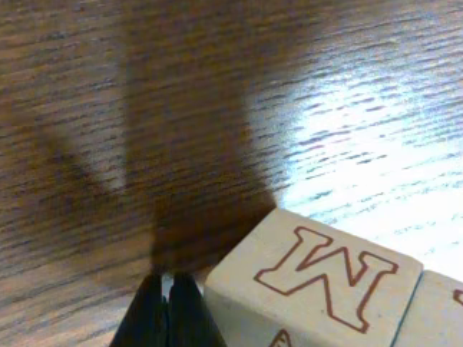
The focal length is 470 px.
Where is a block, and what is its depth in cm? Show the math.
Position in the image: (307, 290)
Edge pixels: (210, 273), (389, 345)
Apparent size = √((389 − 210)² + (345 − 273)²) = 193 px
Physical size ≈ 3.0 cm
Distance = focal length × physical size ÷ apparent size = 470 × 3.0 ÷ 193 = 7.3 cm
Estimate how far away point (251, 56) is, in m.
0.087
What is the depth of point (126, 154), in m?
0.086
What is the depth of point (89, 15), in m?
0.074
